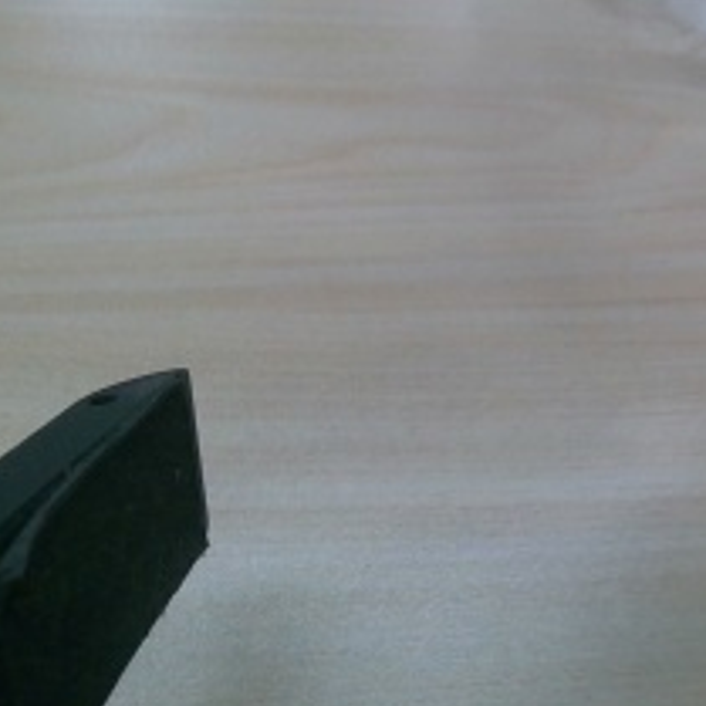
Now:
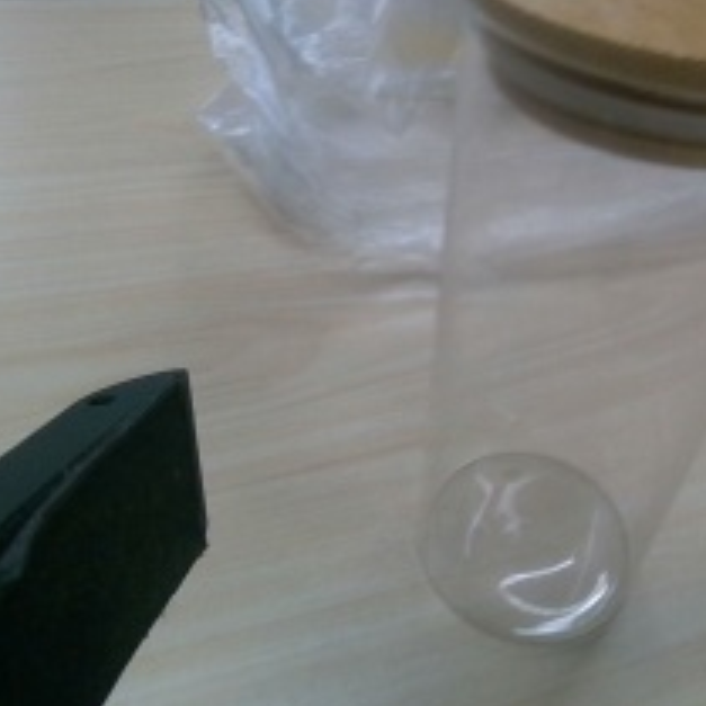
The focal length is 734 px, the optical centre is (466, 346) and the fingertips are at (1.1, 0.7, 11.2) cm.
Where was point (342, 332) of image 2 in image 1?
[683, 131]
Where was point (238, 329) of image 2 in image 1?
[545, 103]
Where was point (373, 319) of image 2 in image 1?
out of view
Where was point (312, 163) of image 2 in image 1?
out of view
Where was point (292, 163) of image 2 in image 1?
out of view
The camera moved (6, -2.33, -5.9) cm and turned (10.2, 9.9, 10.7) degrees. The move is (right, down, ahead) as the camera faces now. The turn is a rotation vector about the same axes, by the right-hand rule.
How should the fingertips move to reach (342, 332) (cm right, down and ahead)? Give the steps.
Same point in image 1: (683, 131)
Lens distortion: small
Corrected for the turn = (683, 131) rotated by (-10.2, -9.9, -10.7) degrees = (517, 249)
Parallax in x = 517 - 342 = 175 px
Pixels from centre = 517 - 466 = 51 px
Depth = (focal length * move right - pixels from centre * move ahead) / parallax = (734 * 6 - 51 * (-5.9)) / 175 = (4404 - (-300.9)) / 175 = 4704.9 / 175 = 26.9 cm
Right of the camera = (x - centre x) * depth / focal length = (342 - 466) * 26.9 / 734 = -4.5 cm
Down from the camera = (y - centre y) * depth / focal length = (332 - 346) * 26.9 / 734 = -0.5 cm
From the fingertips = (right, down, depth) - fingertips = (-4.5, -0.5, 26.9) - (1.1, 0.7, 11.2) = (-5.6, -1.2, 15.7) cm
Is that point where the fingertips would close? no
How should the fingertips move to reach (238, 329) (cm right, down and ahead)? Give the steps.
Same point in image 1: (545, 103)
Lens distortion: small
Corrected for the turn = (545, 103) rotated by (-10.2, -9.9, -10.7) degrees = (385, 242)
Parallax in x = 385 - 238 = 147 px
Pixels from centre = 385 - 466 = -81 px
Depth = (focal length * move right - pixels from centre * move ahead) / parallax = (734 * 6 - (-81) * (-5.9)) / 147 = (4404 - 477.9) / 147 = 3926.1 / 147 = 26.7 cm
Right of the camera = (x - centre x) * depth / focal length = (238 - 466) * 26.7 / 734 = -8.3 cm
Down from the camera = (y - centre y) * depth / focal length = (329 - 346) * 26.7 / 734 = -0.6 cm
From the fingertips = (right, down, depth) - fingertips = (-8.3, -0.6, 26.7) - (1.1, 0.7, 11.2) = (-9.4, -1.3, 15.5) cm
Is that point where the fingertips would close? no
